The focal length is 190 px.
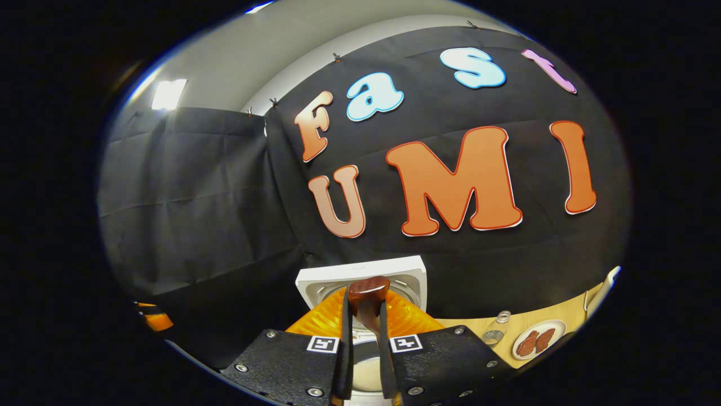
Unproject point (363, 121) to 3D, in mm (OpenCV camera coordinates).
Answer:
(7, -330, 558)

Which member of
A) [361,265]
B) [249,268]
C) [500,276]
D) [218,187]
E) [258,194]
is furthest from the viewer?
[258,194]

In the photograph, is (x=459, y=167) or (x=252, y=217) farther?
(x=252, y=217)

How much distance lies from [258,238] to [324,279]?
65.4 cm

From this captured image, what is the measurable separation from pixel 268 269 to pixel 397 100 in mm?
995

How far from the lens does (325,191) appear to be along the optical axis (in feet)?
2.346

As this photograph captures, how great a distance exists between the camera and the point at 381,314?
0.096 metres

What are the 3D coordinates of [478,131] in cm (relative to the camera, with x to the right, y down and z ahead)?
(31.0, -22.5, 36.8)

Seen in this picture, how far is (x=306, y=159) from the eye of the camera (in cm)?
74.5

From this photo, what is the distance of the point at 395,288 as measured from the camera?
28.4 centimetres

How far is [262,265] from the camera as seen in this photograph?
2.506ft

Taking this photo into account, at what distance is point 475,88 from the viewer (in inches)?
12.89

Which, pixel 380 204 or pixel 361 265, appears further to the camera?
pixel 380 204

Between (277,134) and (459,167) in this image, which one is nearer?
(459,167)

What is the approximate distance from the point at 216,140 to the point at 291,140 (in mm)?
404

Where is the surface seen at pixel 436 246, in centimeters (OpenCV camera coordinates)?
(22.4, 13.5, 49.5)

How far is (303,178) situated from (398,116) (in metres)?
0.517

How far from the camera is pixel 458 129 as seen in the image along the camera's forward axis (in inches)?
15.63

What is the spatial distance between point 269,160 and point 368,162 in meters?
0.633

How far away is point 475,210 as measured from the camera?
41.7cm

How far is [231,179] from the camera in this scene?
0.674 metres

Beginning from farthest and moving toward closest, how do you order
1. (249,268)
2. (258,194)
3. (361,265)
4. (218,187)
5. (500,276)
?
(258,194), (249,268), (218,187), (500,276), (361,265)

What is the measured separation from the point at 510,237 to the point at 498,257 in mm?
75
